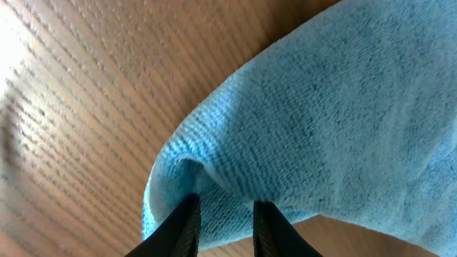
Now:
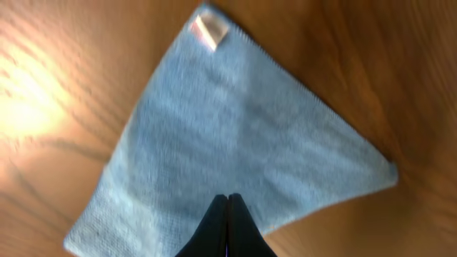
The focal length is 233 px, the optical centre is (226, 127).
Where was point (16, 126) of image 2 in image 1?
out of view
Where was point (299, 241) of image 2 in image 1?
out of view
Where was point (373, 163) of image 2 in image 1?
out of view
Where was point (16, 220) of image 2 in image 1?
out of view
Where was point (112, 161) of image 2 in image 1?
out of view
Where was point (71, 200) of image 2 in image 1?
out of view
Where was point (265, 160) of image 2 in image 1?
out of view
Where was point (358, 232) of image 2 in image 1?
out of view
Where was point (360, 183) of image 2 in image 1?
out of view
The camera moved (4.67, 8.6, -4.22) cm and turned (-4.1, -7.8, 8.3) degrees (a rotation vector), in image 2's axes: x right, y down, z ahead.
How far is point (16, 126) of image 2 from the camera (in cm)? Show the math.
In image 1: out of view, so can't triangulate
Depth ≈ 16.0 cm
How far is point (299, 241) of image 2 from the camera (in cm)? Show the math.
In image 1: out of view, so can't triangulate
Depth ≈ 27.2 cm
